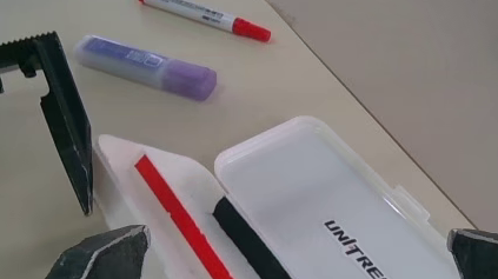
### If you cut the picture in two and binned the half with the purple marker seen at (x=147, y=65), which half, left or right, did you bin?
left

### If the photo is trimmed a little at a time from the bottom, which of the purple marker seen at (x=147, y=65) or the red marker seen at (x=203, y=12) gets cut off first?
the purple marker

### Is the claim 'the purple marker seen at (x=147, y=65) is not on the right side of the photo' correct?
yes

